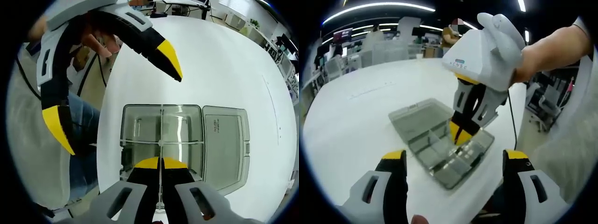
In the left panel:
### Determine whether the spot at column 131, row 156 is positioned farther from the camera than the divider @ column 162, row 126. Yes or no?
no

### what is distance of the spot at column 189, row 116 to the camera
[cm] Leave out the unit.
17.9

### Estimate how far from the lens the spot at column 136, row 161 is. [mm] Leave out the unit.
161

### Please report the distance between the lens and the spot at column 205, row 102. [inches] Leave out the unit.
7.4

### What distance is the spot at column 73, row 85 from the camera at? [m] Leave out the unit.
1.069

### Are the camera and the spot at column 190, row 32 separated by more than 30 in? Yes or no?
no

